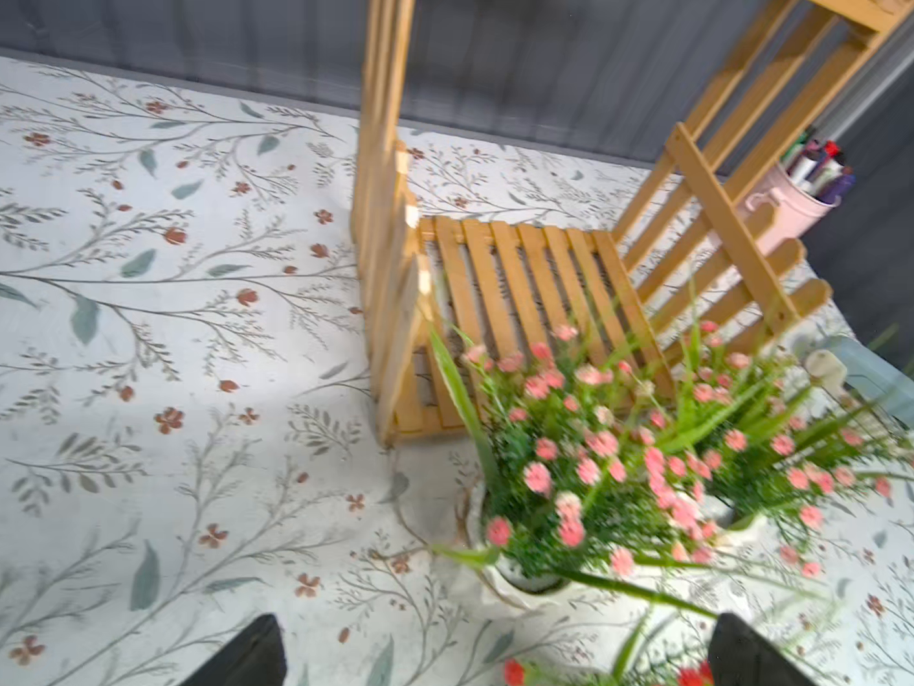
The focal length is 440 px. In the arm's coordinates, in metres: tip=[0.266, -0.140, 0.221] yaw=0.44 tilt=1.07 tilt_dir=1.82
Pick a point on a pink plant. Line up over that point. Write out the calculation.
Pink plant: at (535, 473)
Where the gripper would land: (379, 665)
Gap right in the picture ≈ 0.037 m
Gap up in the picture ≈ 0.060 m
Picture right, in the arm's axes = (cos(yaw), sin(yaw)) = (cos(0.44), sin(0.44)) = (0.905, 0.426)
Picture up, in the arm's axes = (-sin(yaw), cos(yaw)) = (-0.426, 0.905)
Move = gap right · picture right + gap up · picture up = 0.037 · (0.905, 0.426) + 0.060 · (-0.426, 0.905) = (0.008, 0.070) m
Target = tip + move = (0.266, -0.140) + (0.008, 0.070) = (0.274, -0.070) m
Distance to move = √(0.008² + 0.070²) = 0.070 m
Already lined up (within 0.02 m)? 0.070 ≥ 0.02, so no
